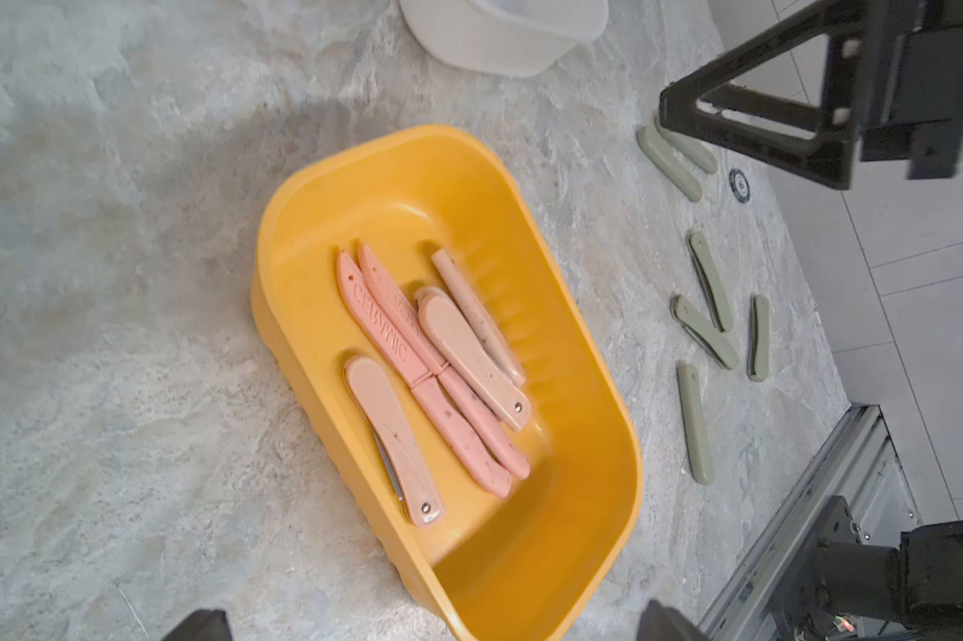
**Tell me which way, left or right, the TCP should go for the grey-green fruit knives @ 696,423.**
right

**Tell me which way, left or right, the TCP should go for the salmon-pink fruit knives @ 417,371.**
left

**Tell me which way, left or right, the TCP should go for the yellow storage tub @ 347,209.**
left

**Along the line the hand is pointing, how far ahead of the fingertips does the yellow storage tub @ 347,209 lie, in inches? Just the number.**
8.7

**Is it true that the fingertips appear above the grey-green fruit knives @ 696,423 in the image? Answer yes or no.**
no

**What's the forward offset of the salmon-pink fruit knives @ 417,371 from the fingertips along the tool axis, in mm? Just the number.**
189

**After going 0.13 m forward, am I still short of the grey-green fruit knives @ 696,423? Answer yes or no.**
yes

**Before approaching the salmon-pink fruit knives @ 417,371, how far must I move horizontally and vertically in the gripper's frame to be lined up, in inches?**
left: 0.6, down: 2.5

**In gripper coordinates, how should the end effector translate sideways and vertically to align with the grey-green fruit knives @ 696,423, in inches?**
right: 8.6, down: 7.0

